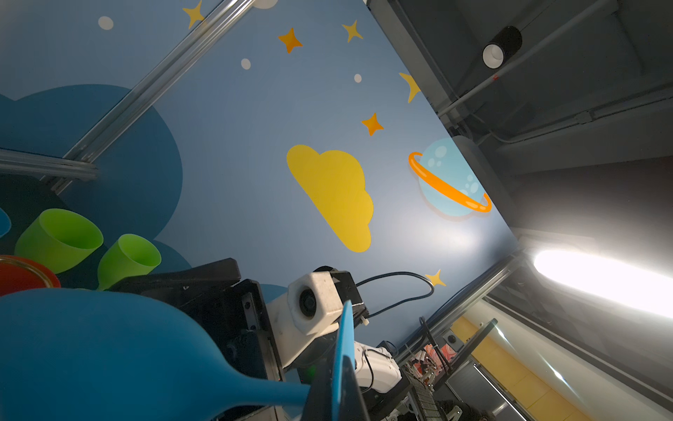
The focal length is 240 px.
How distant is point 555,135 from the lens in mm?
2040

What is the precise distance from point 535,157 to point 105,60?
3095 mm

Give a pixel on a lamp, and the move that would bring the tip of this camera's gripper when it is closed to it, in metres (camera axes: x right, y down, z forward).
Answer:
(600,280), offset (0.586, 0.041, 0.418)

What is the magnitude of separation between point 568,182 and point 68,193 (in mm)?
3423

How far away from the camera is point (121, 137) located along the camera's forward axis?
25.38 inches

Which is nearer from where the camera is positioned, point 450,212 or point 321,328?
point 321,328

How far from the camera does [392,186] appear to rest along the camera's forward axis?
720mm

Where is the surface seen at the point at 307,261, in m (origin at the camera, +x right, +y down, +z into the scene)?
(-0.074, 0.079, 0.732)

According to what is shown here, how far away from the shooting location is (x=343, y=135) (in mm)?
687

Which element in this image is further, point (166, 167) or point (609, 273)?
point (166, 167)

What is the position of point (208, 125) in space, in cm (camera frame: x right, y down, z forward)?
(-34.4, -28.1, 65.7)

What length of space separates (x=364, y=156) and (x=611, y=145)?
7.395 feet

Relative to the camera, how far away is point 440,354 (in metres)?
0.566

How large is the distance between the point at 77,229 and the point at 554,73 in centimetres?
341.0

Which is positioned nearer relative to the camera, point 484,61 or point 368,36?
point 368,36

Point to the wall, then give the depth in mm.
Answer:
(455, 233), 757 mm

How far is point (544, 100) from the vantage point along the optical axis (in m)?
2.426

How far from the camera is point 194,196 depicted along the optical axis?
2.236 feet

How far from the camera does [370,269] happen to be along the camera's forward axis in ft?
2.466
